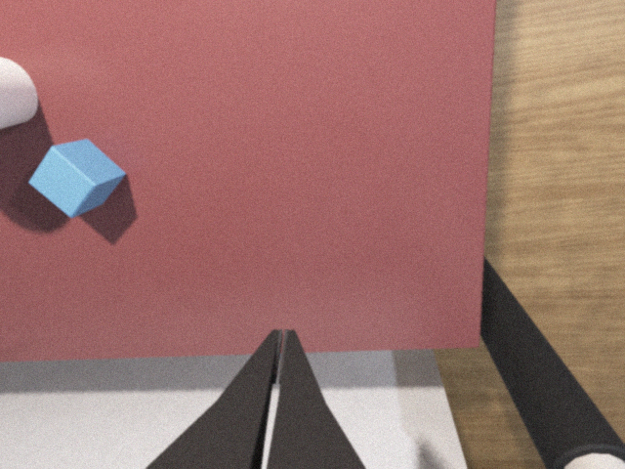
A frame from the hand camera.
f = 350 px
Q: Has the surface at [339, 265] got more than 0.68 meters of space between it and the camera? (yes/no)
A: no
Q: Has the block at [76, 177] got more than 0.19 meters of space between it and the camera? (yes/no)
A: yes
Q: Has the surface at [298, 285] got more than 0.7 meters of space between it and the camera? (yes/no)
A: no
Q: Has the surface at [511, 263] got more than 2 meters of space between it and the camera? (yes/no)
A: no
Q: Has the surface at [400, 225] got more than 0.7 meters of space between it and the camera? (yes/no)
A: no
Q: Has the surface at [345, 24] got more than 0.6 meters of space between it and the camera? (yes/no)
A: no
